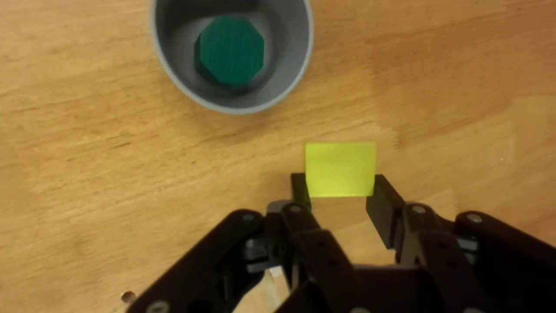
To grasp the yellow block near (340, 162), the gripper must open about 3 centimetres.
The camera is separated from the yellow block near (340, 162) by 15 centimetres.
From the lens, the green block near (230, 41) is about 19 centimetres away.
